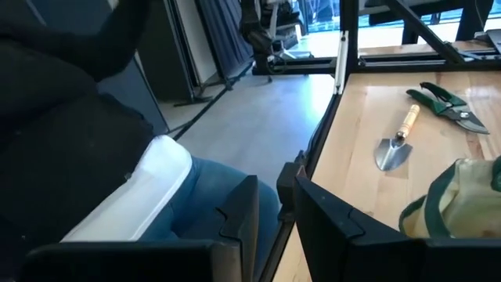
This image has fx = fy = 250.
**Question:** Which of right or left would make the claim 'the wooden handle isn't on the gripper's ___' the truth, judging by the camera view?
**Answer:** left

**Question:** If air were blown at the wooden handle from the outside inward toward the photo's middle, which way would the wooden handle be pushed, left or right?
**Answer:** left

